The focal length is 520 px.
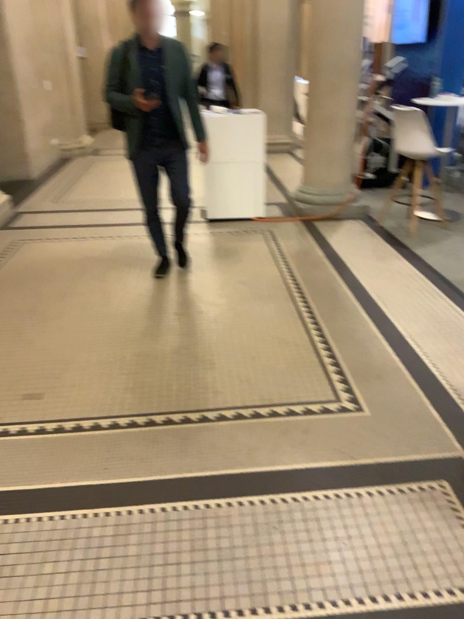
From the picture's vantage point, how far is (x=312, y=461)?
6.80 feet

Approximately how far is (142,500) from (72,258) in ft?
9.35

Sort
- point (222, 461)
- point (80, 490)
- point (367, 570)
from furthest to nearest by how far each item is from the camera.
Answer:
point (222, 461), point (80, 490), point (367, 570)

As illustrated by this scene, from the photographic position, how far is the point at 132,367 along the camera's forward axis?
2748 millimetres

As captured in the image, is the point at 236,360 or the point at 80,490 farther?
the point at 236,360

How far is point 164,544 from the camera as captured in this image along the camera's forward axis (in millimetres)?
1739

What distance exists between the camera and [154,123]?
3.51 m

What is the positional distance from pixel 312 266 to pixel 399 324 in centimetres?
109

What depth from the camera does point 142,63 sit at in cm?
339

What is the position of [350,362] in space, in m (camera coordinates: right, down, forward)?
(0.62, 0.29, 2.74)

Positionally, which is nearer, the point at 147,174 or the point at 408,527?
the point at 408,527

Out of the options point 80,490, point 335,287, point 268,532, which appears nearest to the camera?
point 268,532

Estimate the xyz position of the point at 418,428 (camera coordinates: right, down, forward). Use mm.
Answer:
(803, 521, 2244)

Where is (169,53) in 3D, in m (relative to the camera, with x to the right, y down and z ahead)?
(-0.43, -1.70, 3.45)

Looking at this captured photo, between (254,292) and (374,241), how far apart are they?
156 centimetres

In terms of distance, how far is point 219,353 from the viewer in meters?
2.87

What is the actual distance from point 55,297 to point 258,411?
1913 mm

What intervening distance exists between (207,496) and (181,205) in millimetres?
2376

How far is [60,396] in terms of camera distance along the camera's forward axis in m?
2.52

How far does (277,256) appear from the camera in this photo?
4277mm

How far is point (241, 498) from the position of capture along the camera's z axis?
1913 millimetres

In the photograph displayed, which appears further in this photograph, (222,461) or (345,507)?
(222,461)

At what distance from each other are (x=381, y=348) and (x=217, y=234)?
2370mm
